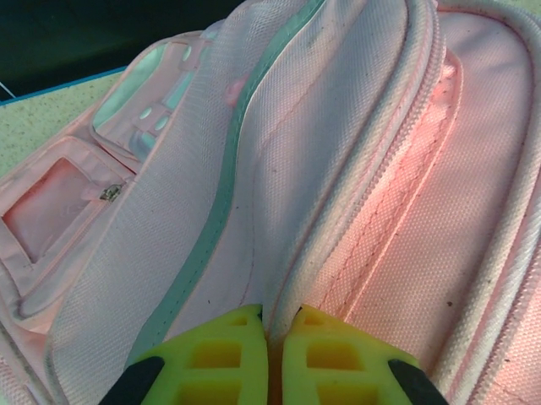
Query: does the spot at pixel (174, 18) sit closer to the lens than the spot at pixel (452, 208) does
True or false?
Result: False.
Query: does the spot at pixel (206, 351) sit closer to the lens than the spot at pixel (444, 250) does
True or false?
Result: True.
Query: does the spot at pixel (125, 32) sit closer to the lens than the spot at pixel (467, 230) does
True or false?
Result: False.
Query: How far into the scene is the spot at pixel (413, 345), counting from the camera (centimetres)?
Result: 9.0
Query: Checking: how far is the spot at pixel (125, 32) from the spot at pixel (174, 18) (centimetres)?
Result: 6.2
